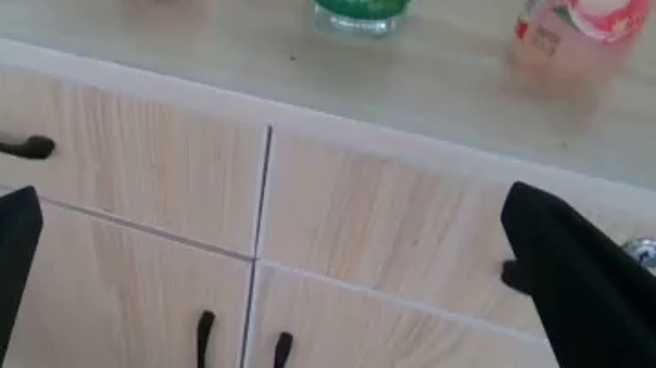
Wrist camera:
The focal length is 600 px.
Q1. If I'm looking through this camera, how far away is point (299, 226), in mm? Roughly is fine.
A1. ~426 mm

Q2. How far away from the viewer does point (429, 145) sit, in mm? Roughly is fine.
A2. ~363 mm

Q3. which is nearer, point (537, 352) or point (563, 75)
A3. point (563, 75)

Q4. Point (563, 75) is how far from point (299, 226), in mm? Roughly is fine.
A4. ~189 mm

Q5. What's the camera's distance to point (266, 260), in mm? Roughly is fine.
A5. ~464 mm

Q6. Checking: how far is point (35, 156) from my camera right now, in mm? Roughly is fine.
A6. ~421 mm

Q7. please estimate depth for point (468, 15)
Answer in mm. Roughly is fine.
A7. ~459 mm

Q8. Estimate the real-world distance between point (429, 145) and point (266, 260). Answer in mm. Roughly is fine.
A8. ~166 mm

